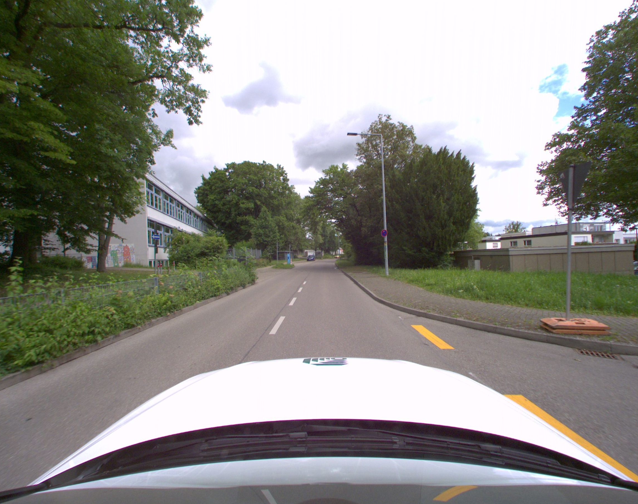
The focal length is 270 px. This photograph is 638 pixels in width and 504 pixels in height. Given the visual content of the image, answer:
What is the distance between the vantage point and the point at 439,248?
18788 mm

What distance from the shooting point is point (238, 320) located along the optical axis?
6541 millimetres

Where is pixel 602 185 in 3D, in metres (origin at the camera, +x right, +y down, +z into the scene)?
(11.10, -2.54, 10.44)

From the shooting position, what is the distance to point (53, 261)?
17272 mm

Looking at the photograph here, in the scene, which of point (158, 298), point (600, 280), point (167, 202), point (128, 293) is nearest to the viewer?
point (128, 293)

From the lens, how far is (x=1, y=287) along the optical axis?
9.95 meters

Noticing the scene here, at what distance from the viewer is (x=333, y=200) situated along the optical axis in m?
29.0

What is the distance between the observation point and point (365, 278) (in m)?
15.2

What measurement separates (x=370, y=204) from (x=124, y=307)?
86.3 feet

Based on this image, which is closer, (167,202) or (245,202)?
(167,202)

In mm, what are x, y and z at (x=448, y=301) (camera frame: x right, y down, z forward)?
(3729, 1399, 7679)

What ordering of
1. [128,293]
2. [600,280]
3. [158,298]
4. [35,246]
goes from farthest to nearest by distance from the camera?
[35,246] → [600,280] → [158,298] → [128,293]

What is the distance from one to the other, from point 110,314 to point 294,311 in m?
4.06

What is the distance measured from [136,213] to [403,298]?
12.8 metres

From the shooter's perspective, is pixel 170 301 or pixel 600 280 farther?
pixel 600 280

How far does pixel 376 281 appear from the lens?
13.2 meters

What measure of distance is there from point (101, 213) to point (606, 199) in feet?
70.5

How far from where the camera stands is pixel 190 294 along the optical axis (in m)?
8.12

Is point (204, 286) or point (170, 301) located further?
point (204, 286)

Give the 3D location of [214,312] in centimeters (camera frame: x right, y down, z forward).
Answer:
(-292, 167, 756)

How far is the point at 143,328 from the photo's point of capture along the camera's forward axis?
5701 millimetres

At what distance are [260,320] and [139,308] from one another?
2.61 m

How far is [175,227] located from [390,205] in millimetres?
28280
